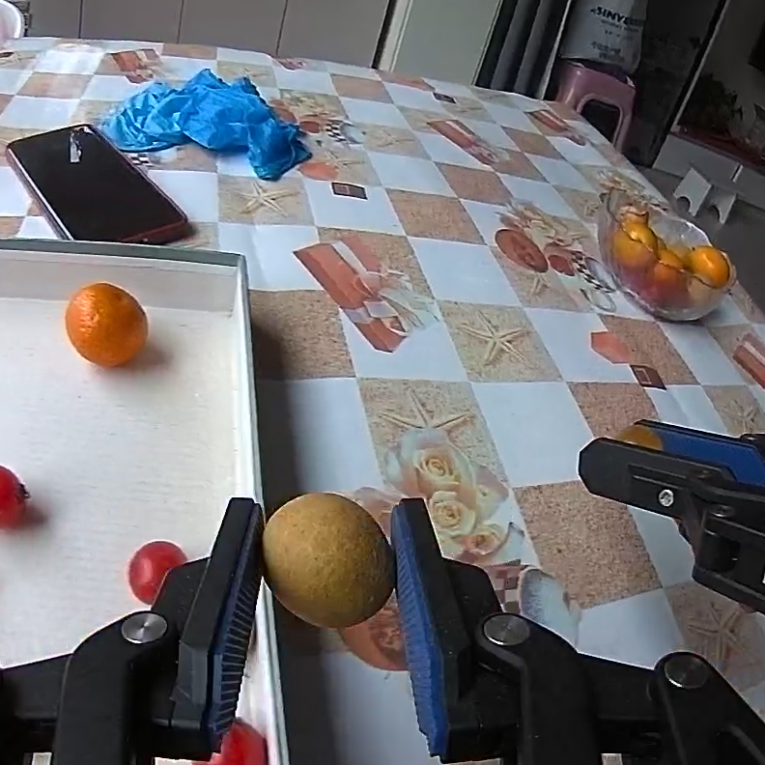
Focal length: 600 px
* **width of the yellow-brown round fruit seen at (329, 568):** 2.4 centimetres
